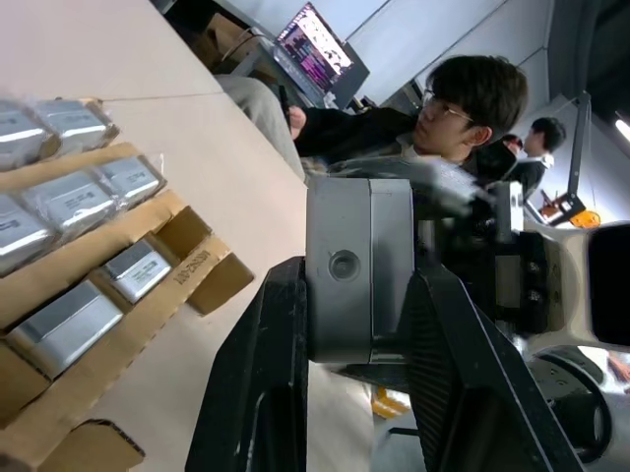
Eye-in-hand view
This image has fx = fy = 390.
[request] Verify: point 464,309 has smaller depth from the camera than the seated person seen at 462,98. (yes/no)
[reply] yes
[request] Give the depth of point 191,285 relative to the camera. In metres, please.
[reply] 0.234 metres
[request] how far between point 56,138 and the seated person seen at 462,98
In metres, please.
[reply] 0.885 metres
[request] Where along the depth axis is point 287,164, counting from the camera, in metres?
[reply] 0.686 metres
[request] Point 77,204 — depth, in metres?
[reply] 0.186 metres
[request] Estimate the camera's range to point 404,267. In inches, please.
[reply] 3.6 inches
